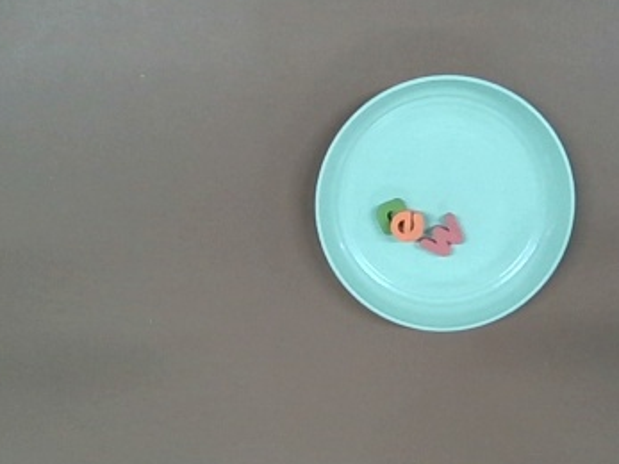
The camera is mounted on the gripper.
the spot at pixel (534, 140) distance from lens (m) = 0.511
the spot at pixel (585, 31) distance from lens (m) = 0.505
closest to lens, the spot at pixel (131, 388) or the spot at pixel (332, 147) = spot at pixel (332, 147)
